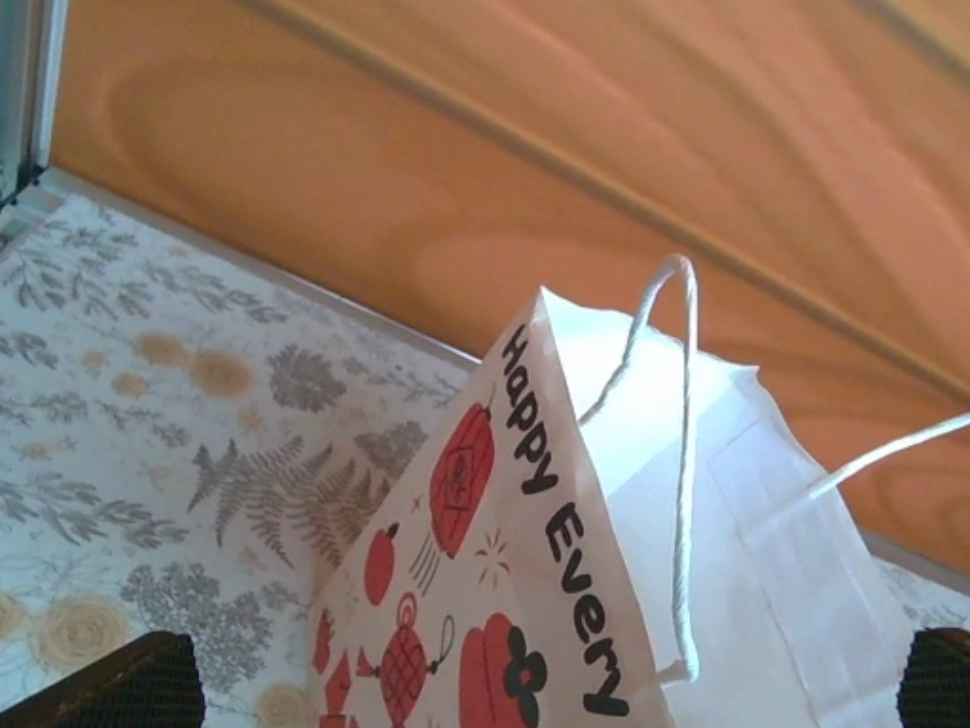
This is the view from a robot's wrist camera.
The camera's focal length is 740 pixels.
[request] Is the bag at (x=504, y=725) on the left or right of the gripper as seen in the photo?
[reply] I'm going with left.
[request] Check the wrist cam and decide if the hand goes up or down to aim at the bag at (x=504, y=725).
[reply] Move down in the image.
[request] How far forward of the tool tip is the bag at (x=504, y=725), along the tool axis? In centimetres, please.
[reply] Roughly 9.2 cm ahead of the tips.
